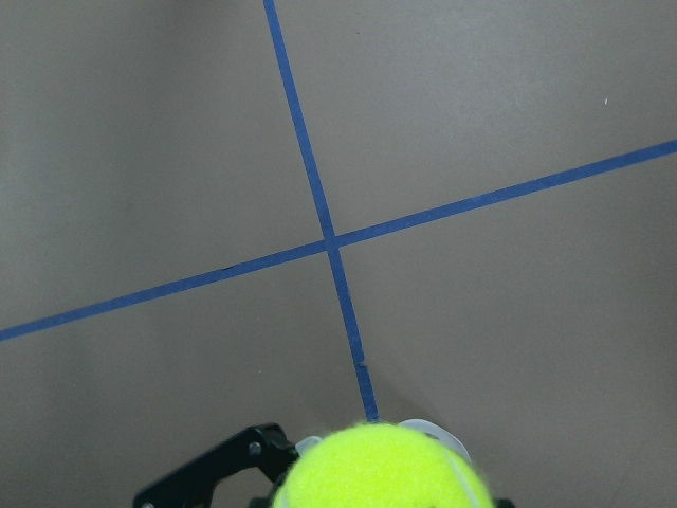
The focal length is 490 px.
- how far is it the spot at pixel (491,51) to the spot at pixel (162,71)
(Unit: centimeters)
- Between the spot at pixel (491,51) and the spot at pixel (162,71), the distance is 31.0 centimeters.
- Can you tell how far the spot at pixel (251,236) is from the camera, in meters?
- From the lens, the spot at pixel (251,236) is about 0.430 meters away.
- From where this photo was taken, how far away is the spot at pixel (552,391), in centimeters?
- Along the camera's viewing axis, the spot at pixel (552,391) is 36.7 centimeters out.
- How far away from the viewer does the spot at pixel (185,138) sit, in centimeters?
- From the lens, the spot at pixel (185,138) is about 45.9 centimeters away.
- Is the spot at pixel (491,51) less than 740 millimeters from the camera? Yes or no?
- Yes
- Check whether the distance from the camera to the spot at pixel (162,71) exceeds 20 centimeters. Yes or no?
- Yes
